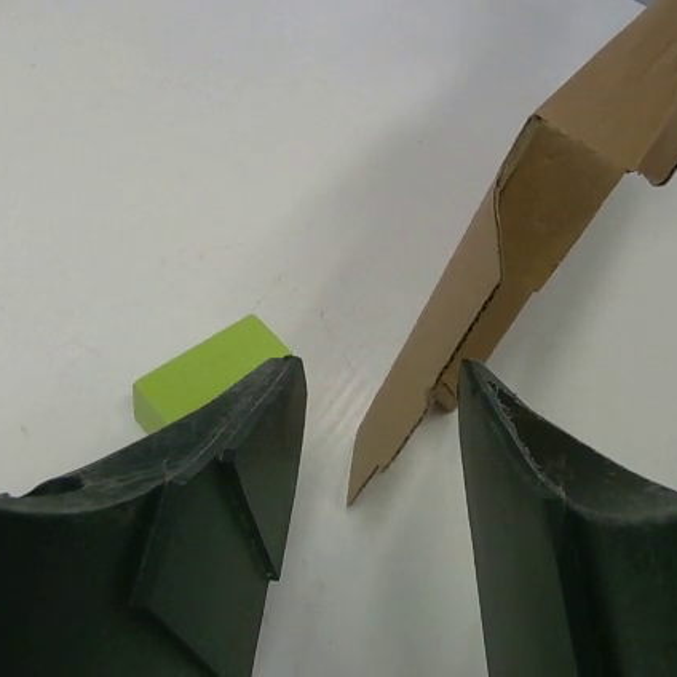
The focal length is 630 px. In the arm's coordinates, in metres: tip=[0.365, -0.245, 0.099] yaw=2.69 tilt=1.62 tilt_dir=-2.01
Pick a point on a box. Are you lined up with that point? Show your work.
Box: pixel (550, 230)
Spot straight below the gripper: (316, 518)
Offset right in the image ≈ 0.046 m
Offset up in the image ≈ 0.048 m
Image right, in the arm's axes = (cos(yaw), sin(yaw)) = (cos(2.69), sin(2.69)) = (-0.900, 0.436)
Image up, in the arm's axes = (-sin(yaw), cos(yaw)) = (-0.436, -0.900)
Move = offset right × image right + offset up × image up = 0.046 × (-0.900, 0.436) + 0.048 × (-0.436, -0.900) = (-0.062, -0.023) m
New position = tip + move = (0.365, -0.245) + (-0.062, -0.023) = (0.303, -0.268) m
Distance to move = √((-0.062)² + (-0.023)²) = 0.066 m
Lined up (within 0.02 m)? 0.066 ≥ 0.02, so no
